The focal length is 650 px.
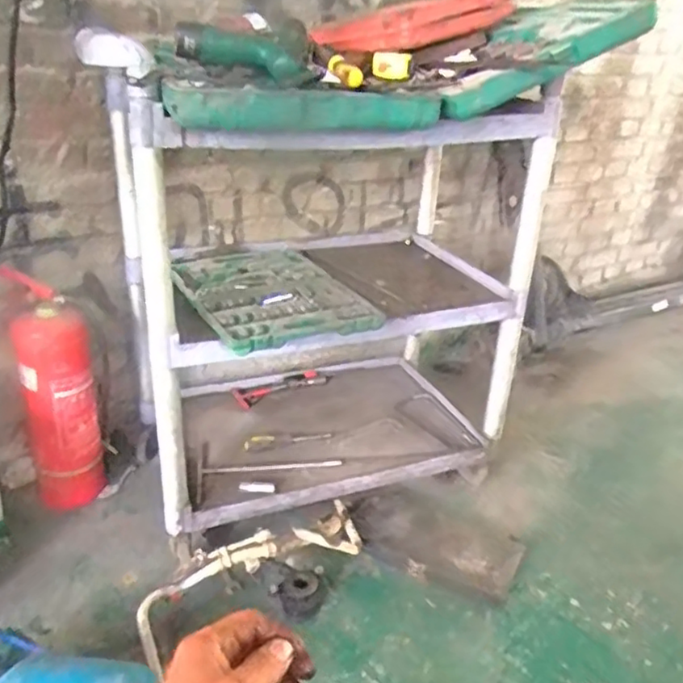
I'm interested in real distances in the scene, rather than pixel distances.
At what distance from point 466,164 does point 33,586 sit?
4.502 ft

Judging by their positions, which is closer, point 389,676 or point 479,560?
point 389,676

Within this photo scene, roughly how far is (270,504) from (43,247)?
2.159 feet

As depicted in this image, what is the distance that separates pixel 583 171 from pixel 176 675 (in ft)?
5.948

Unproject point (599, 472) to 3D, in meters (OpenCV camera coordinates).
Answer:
(0.585, 0.298, 1.464)

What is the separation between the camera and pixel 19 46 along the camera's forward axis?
1.038m

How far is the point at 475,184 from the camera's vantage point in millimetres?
1730

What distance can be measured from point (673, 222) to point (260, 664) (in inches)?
87.94

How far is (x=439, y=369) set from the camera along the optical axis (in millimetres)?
1892

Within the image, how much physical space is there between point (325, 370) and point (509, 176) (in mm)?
735

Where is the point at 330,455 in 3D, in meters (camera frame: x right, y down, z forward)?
(-0.022, 0.230, 1.298)

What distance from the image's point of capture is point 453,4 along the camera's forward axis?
3.179 ft

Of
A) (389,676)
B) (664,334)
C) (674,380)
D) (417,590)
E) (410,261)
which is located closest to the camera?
(389,676)

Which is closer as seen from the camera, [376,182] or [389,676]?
[389,676]

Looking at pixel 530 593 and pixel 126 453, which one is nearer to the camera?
pixel 530 593

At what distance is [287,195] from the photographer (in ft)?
4.875

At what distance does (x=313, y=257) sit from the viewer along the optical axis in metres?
1.389

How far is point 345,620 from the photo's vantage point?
43.04 inches

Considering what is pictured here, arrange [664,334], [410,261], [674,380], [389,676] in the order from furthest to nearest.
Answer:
[664,334] > [674,380] > [410,261] > [389,676]

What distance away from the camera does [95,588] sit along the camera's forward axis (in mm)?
1226

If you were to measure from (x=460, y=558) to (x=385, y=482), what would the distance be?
0.671ft

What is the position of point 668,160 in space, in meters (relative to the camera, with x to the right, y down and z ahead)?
(1.048, -0.582, 2.072)

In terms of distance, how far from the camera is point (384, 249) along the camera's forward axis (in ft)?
4.737
